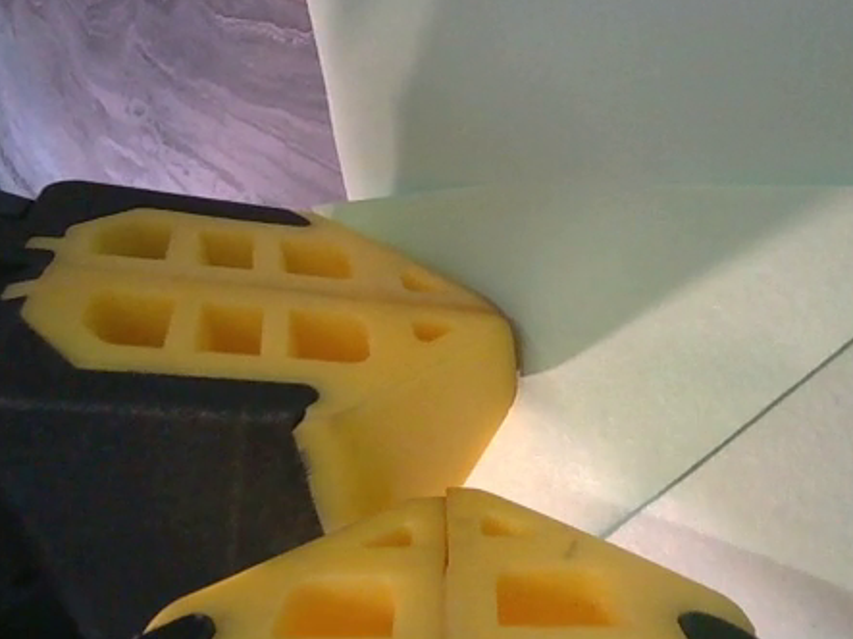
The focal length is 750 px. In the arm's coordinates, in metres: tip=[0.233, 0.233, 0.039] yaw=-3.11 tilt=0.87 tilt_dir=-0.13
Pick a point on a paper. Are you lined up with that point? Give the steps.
Paper: pixel (669, 308)
Going straight down, the gripper lands at: (576, 454)
Offset right in the picture ≈ 0.013 m
Offset up in the picture ≈ 0.027 m
Picture right, in the arm's axes = (cos(yaw), sin(yaw)) = (cos(-3.11), sin(-3.11)) = (-1.000, -0.032)
Picture up, in the arm's axes = (-sin(yaw), cos(yaw)) = (0.032, -1.000)
Move = offset right × picture right + offset up × picture up = 0.013 × (-1.000, -0.032) + 0.027 × (0.032, -1.000) = (-0.012, -0.027) m
New position = tip + move = (0.233, 0.233) + (-0.012, -0.027) = (0.221, 0.206) m
Length of the move = √((-0.012)² + (-0.027)²) = 0.030 m
Lined up (within 0.02 m)? 0.030 ≥ 0.02, so no
